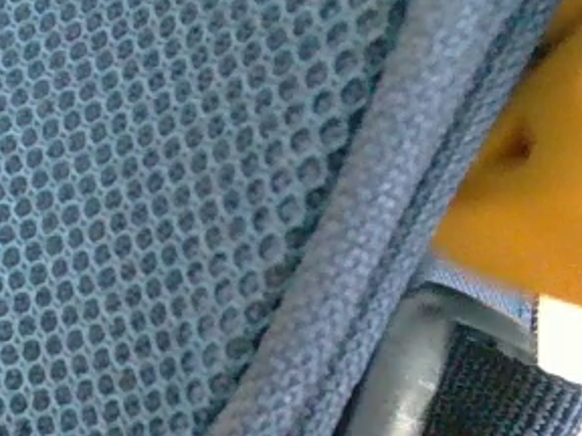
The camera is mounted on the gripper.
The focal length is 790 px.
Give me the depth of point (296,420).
Point (296,420) lies at roughly 62 mm from the camera.
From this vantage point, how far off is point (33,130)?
Point (33,130) appears at a camera distance of 71 mm.
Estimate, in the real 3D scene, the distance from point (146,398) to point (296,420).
Point (296,420) lies at a distance from point (146,398) of about 12 mm.
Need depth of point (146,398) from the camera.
In camera coordinates, point (146,398) has a depth of 62 mm.
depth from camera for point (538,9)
From the lens, point (538,9) is about 65 mm away.
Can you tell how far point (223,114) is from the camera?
From where the picture was taken, point (223,114) is about 65 mm away.
